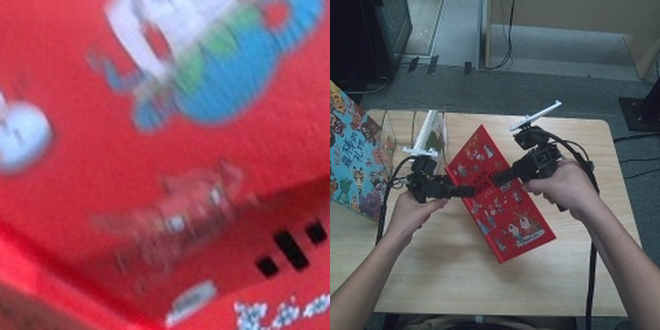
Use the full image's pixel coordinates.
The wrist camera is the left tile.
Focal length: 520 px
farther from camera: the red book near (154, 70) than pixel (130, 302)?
No

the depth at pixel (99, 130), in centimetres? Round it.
About 8 cm from the camera.

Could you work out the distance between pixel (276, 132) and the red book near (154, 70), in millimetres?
approx 26 mm

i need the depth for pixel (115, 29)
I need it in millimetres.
73 mm from the camera.

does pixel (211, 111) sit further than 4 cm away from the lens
Yes

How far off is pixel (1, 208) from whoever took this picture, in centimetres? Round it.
8 cm, roughly.

